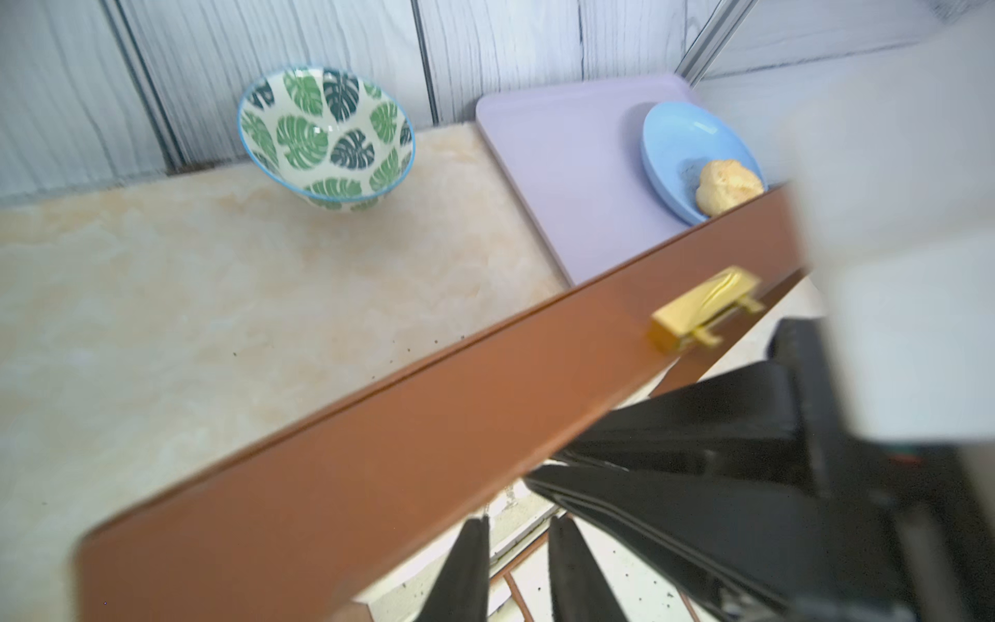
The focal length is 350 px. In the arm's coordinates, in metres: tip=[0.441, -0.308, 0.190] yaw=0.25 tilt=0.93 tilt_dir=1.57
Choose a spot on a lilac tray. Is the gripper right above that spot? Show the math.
Lilac tray: pixel (561, 135)
Where the gripper would land: (431, 508)
Error right in the picture ~ 0.118 m
Error up in the picture ~ 0.367 m
Picture right, in the arm's axes = (cos(yaw), sin(yaw)) = (cos(0.25), sin(0.25)) = (0.969, 0.247)
Picture up, in the arm's axes = (-sin(yaw), cos(yaw)) = (-0.247, 0.969)
Move = error right * picture right + error up * picture up = 0.118 * (0.969, 0.247) + 0.367 * (-0.247, 0.969) = (0.024, 0.385) m
New position = tip + move = (0.441, -0.308) + (0.024, 0.385) = (0.465, 0.077) m
Length of the move = sqrt(0.024**2 + 0.385**2) = 0.386 m
Lined up (within 0.02 m)? 0.386 >= 0.02, so no
